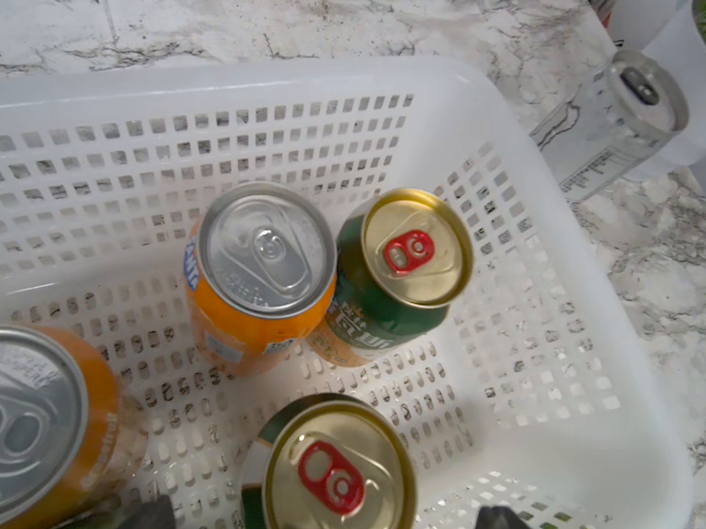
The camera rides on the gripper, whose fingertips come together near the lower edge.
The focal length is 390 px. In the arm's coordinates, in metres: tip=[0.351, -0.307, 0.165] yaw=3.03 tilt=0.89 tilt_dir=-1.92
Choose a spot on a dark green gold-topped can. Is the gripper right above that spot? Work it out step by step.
Dark green gold-topped can: at (327, 470)
Spot straight below the gripper: (295, 510)
Error right in the picture ≈ 0.011 m
Error up in the picture ≈ 0.011 m
Picture right, in the arm's axes = (cos(yaw), sin(yaw)) = (cos(3.03), sin(3.03)) = (-0.994, 0.111)
Picture up, in the arm's axes = (-sin(yaw), cos(yaw)) = (-0.111, -0.994)
Move = error right * picture right + error up * picture up = 0.011 * (-0.994, 0.111) + 0.011 * (-0.111, -0.994) = (-0.012, -0.010) m
Target = tip + move = (0.351, -0.307) + (-0.012, -0.010) = (0.339, -0.317) m
Distance to move = sqrt((-0.012)^2 + (-0.010)^2) = 0.016 m
Lined up (within 0.02 m)? 0.016 < 0.02, so yes
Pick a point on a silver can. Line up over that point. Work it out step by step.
Silver can: at (617, 122)
Spot straight below the gripper: (295, 510)
Error right in the picture ≈ 0.160 m
Error up in the picture ≈ 0.168 m
Picture right, in the arm's axes = (cos(yaw), sin(yaw)) = (cos(3.03), sin(3.03)) = (-0.994, 0.111)
Picture up, in the arm's axes = (-sin(yaw), cos(yaw)) = (-0.111, -0.994)
Move = error right * picture right + error up * picture up = 0.160 * (-0.994, 0.111) + 0.168 * (-0.111, -0.994) = (-0.178, -0.149) m
Target = tip + move = (0.351, -0.307) + (-0.178, -0.149) = (0.173, -0.456) m
Distance to move = sqrt((-0.178)^2 + (-0.149)^2) = 0.232 m
Lined up to begin with (within 0.02 m)? 0.232 >= 0.02, so no
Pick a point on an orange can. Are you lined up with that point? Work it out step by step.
Orange can: at (258, 251)
Spot straight below the gripper: (295, 510)
Error right in the picture ≈ -0.017 m
Error up in the picture ≈ 0.084 m
Picture right, in the arm's axes = (cos(yaw), sin(yaw)) = (cos(3.03), sin(3.03)) = (-0.994, 0.111)
Picture up, in the arm's axes = (-sin(yaw), cos(yaw)) = (-0.111, -0.994)
Move = error right * picture right + error up * picture up = -0.017 * (-0.994, 0.111) + 0.084 * (-0.111, -0.994) = (0.008, -0.085) m
Target = tip + move = (0.351, -0.307) + (0.008, -0.085) = (0.359, -0.392) m
Distance to move = sqrt(0.008^2 + (-0.085)^2) = 0.085 m
Lined up (within 0.02 m)? 0.085 >= 0.02, so no
